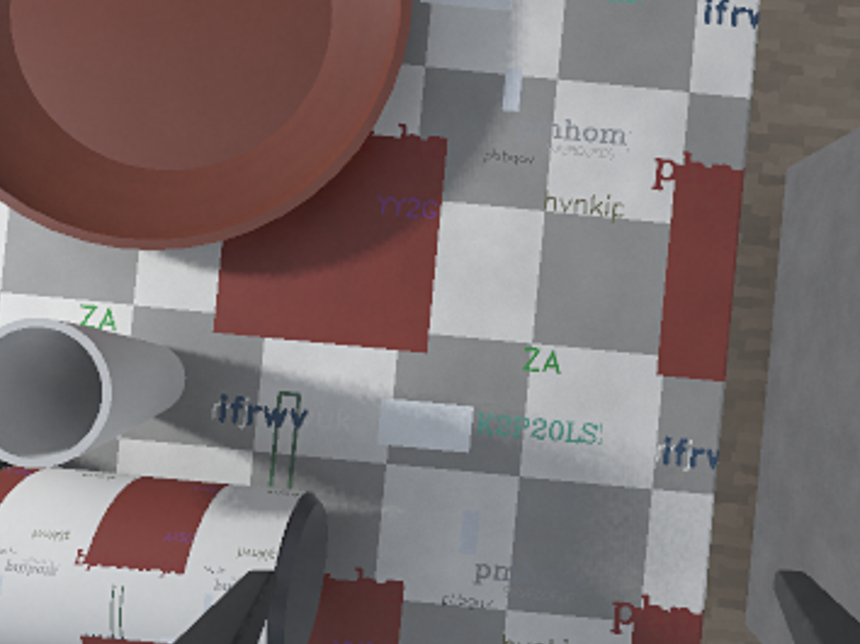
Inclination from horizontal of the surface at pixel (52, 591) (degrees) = 2
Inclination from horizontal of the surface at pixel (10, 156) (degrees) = 26
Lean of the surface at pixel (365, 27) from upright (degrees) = 66
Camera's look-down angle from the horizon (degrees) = 85
